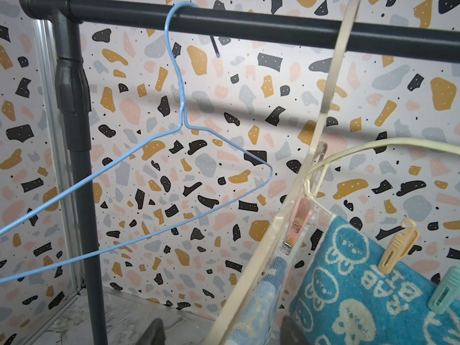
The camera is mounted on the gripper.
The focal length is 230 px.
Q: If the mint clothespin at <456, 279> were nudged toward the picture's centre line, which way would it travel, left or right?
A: Left.
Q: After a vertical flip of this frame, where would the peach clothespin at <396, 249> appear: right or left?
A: Right.
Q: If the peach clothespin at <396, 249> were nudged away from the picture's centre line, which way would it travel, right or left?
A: Right.
